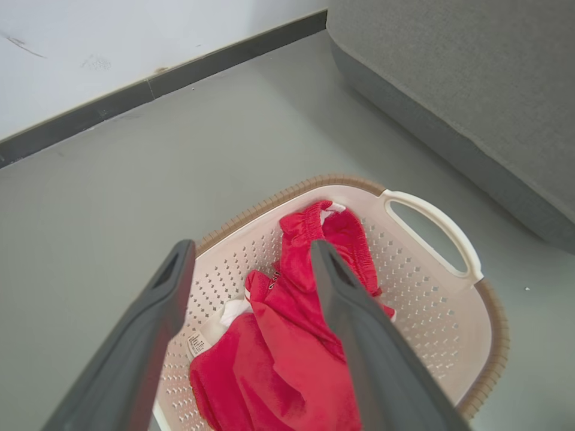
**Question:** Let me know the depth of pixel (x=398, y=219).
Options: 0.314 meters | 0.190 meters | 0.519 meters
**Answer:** 0.314 meters

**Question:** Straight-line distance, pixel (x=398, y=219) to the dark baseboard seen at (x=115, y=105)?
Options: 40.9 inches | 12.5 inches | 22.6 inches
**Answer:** 22.6 inches

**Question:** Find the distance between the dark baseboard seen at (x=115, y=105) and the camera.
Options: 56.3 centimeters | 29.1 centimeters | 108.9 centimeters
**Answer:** 56.3 centimeters

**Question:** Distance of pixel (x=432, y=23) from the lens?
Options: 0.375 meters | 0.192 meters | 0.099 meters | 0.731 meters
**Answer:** 0.375 meters

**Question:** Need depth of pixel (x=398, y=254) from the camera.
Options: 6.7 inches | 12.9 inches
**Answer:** 12.9 inches

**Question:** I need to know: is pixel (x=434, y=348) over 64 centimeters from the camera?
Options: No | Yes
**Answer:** No

